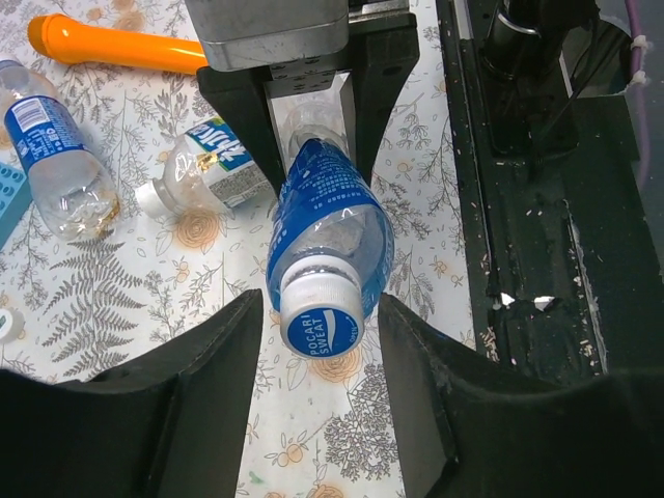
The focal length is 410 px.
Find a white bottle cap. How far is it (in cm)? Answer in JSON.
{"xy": [322, 301], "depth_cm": 13.3}
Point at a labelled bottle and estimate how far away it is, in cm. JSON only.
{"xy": [330, 258], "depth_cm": 14.9}
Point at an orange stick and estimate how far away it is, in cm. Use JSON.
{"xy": [58, 36], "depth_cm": 42.0}
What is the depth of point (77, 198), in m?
0.341
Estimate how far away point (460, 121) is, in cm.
36.9
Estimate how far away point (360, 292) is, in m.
0.149
